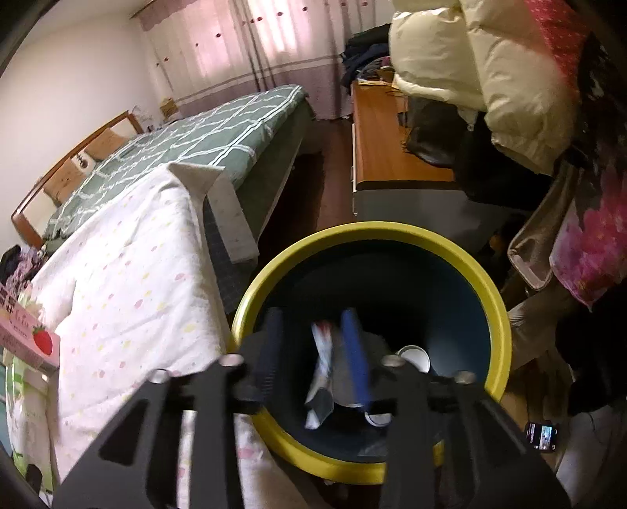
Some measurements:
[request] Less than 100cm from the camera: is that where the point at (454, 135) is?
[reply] Yes.
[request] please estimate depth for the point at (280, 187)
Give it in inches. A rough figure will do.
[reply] 49
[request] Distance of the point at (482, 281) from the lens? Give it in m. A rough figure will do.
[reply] 0.17
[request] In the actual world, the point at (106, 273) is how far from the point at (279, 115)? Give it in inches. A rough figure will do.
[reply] 49
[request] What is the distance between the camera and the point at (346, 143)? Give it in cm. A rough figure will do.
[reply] 209
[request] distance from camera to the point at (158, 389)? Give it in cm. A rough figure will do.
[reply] 6
